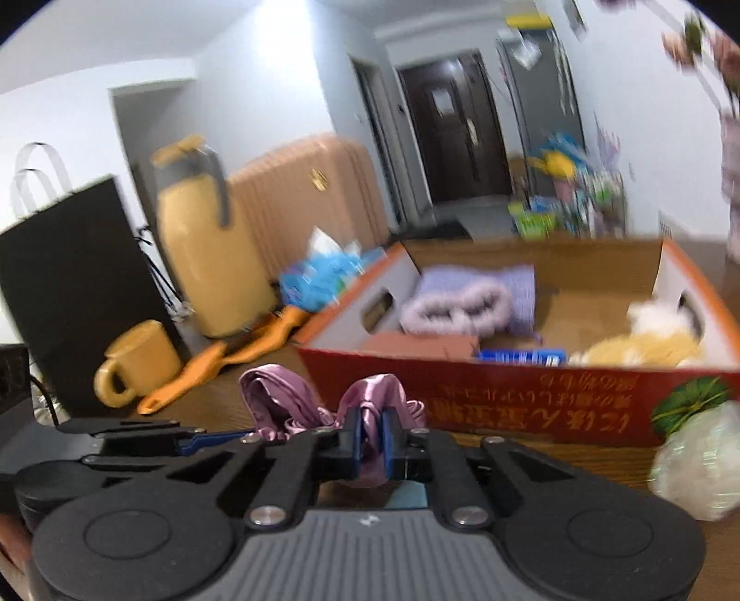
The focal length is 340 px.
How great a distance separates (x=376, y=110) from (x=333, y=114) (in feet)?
3.984

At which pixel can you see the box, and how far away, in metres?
(508,393), 0.196 metres

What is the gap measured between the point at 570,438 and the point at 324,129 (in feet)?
9.454

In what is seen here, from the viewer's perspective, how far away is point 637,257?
28.9 centimetres

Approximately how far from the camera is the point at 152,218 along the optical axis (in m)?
3.651

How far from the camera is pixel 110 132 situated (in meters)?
1.830

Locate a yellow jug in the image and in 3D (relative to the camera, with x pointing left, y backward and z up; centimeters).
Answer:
(208, 241), at (23.9, -45.2, 13.6)

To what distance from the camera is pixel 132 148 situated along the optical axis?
3168mm

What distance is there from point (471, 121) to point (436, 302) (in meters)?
4.585

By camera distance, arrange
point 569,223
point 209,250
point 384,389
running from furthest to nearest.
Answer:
1. point 569,223
2. point 209,250
3. point 384,389

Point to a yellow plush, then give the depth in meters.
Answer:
(643, 351), 0.170 meters

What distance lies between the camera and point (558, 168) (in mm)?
2009

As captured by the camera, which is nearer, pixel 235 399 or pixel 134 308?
pixel 235 399

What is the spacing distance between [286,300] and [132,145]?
463.5cm

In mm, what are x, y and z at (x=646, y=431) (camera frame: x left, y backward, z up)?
(-176, -161, -62)

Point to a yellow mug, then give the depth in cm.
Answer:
(138,361), 39.4 cm

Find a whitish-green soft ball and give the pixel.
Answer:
[694,462]

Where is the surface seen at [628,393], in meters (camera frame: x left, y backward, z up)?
(-0.148, -0.155, -0.034)

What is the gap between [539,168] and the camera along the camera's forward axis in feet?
7.761

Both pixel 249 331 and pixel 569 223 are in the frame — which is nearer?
pixel 249 331

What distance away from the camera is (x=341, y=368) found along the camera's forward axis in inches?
9.95

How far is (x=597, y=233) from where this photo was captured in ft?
5.326

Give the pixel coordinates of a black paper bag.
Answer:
(69, 287)
